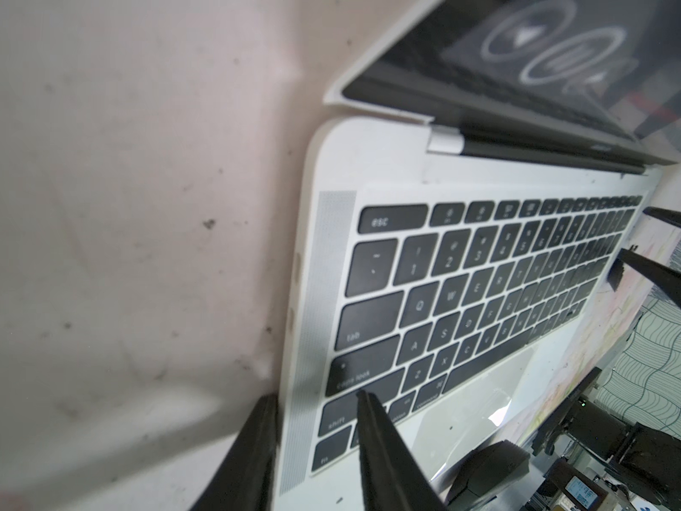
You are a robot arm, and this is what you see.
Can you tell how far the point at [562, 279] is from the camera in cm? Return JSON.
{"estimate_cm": 19.3}
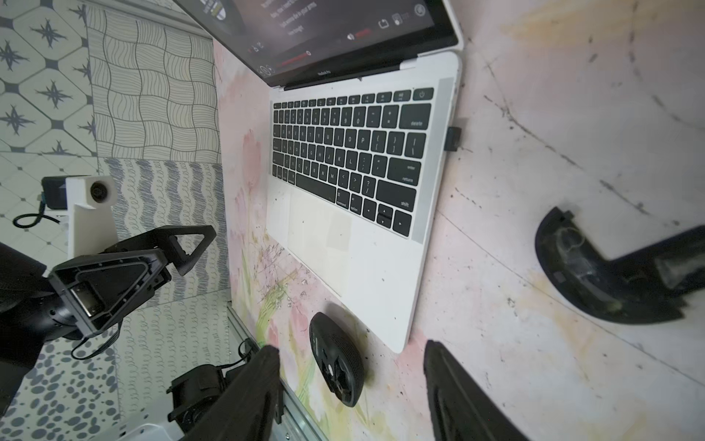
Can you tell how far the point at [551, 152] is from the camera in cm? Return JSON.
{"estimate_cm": 12.7}
